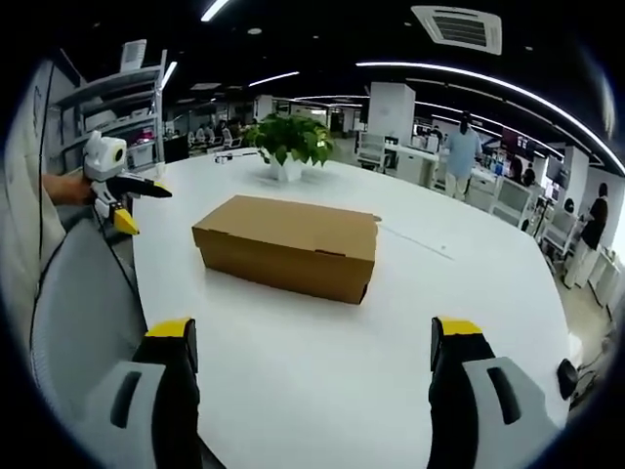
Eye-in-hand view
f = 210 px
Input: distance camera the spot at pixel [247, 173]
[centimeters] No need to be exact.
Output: ~97 cm
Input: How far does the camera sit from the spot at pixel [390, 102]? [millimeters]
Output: ~4506 mm
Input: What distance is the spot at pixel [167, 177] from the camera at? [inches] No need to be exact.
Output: ~38 in
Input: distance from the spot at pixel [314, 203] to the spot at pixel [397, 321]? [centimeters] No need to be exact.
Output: ~46 cm
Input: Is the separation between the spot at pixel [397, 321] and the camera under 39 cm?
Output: yes
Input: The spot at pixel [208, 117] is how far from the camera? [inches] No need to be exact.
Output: ~210 in
